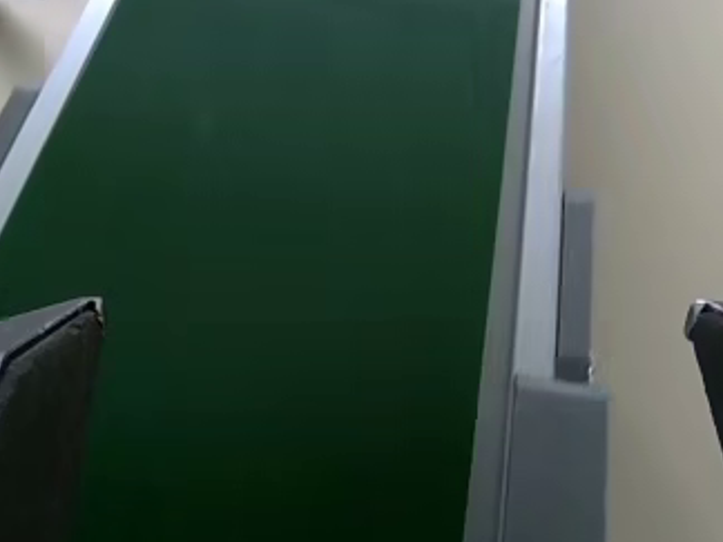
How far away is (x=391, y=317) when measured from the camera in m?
0.138

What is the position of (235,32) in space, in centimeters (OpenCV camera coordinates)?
(-2.5, -4.8, 17.6)

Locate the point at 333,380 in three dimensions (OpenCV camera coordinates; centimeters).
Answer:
(-0.4, 1.7, 13.3)

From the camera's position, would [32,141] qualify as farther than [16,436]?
Yes

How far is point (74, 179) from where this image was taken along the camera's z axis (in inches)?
6.17

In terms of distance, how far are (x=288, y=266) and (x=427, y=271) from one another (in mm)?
23

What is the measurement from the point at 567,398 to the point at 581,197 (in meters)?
0.048

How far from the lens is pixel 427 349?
0.442 ft

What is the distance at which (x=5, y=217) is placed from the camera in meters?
0.152

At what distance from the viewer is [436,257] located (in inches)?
5.81

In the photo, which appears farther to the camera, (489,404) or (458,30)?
(458,30)

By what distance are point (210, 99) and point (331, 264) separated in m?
0.044

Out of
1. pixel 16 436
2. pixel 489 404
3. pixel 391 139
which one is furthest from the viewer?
pixel 391 139

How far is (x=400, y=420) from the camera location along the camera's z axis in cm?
12.9

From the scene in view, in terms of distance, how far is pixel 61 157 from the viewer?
16.0 centimetres

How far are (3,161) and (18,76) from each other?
5.32 inches

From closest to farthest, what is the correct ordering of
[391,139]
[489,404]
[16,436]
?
[16,436] < [489,404] < [391,139]

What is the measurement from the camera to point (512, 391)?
129 mm

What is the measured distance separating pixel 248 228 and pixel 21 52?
7.08 inches

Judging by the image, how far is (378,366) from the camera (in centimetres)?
13.3

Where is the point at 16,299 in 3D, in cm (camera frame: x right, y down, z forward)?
(-5.6, 0.5, 14.1)

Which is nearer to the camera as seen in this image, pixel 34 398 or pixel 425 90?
pixel 34 398

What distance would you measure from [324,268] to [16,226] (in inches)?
2.16
